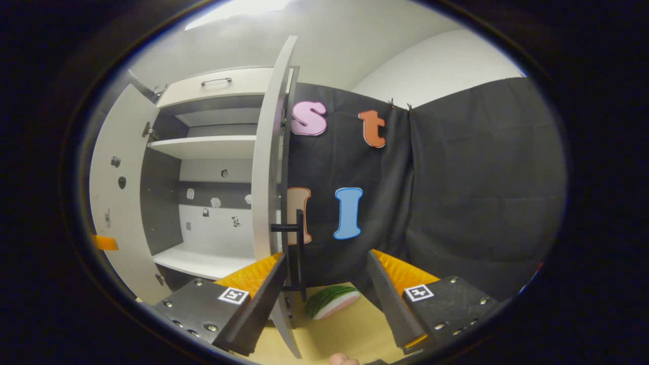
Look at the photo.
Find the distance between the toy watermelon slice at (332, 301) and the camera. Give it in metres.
0.507 m
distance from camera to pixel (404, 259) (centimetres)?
88.8 cm
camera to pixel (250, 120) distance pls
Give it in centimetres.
58.9 cm
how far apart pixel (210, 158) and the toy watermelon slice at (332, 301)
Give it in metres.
0.850 m
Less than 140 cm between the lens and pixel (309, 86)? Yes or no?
yes
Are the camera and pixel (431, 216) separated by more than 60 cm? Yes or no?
yes
